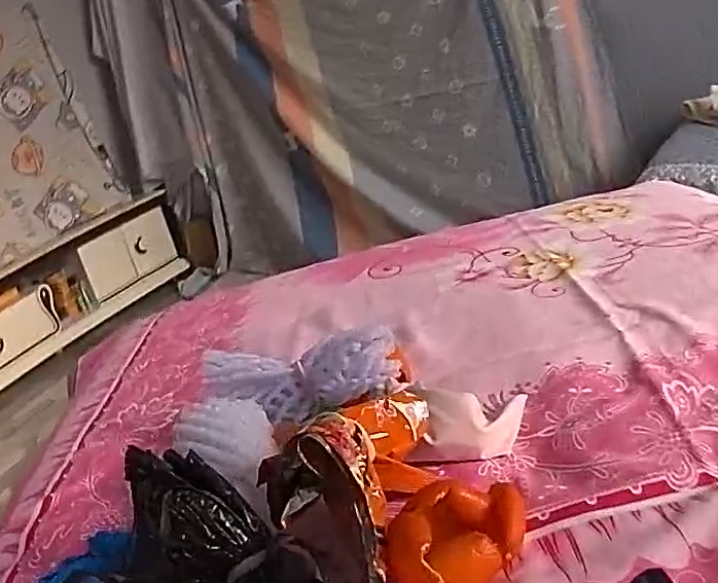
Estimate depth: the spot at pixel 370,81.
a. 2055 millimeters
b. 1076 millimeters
a. 2055 millimeters
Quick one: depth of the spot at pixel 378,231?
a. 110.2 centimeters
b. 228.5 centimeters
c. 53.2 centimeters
b. 228.5 centimeters
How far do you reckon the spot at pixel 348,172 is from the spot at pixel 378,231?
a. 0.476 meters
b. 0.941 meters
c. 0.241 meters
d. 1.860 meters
c. 0.241 meters
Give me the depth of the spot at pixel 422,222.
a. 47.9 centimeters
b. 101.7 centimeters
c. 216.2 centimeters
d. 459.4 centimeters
c. 216.2 centimeters
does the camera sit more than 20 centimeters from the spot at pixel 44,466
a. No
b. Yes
b. Yes
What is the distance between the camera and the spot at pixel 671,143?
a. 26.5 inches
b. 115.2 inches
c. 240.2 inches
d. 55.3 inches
d. 55.3 inches
